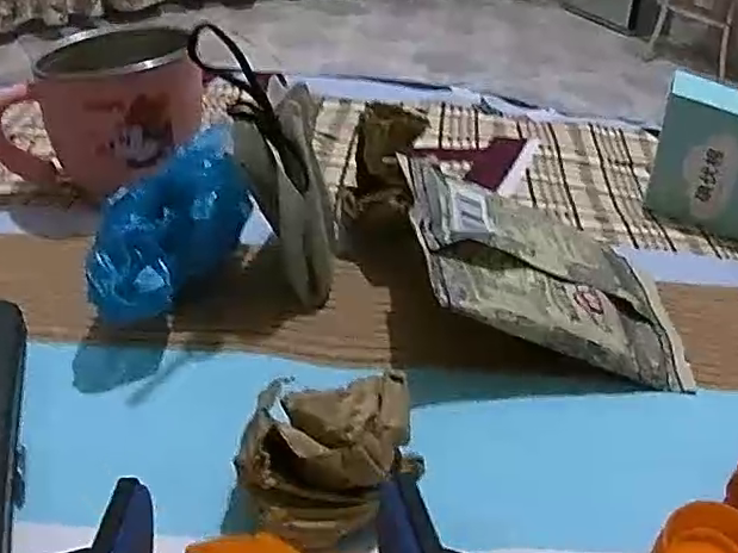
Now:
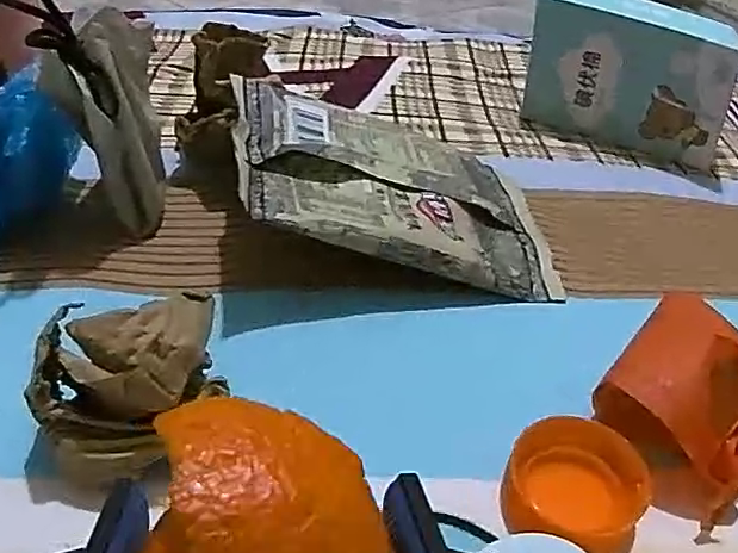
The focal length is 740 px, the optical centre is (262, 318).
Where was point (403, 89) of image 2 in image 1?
[537, 173]
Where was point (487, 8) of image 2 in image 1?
[569, 74]
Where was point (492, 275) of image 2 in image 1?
[637, 366]
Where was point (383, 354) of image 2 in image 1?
[544, 436]
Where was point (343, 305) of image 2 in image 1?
[506, 388]
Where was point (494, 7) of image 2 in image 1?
[576, 73]
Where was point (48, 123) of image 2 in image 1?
[231, 190]
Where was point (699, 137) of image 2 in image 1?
out of view
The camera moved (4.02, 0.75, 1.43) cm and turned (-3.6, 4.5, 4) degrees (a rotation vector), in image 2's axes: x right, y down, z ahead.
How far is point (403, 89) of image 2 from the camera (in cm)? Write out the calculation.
In image 1: (537, 173)
Lens distortion: too large to triangulate
Depth by eye ≈ 37.2 cm
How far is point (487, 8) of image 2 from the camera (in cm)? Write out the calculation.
In image 1: (569, 74)
Lens distortion: too large to triangulate
Depth by eye ≈ 197.6 cm
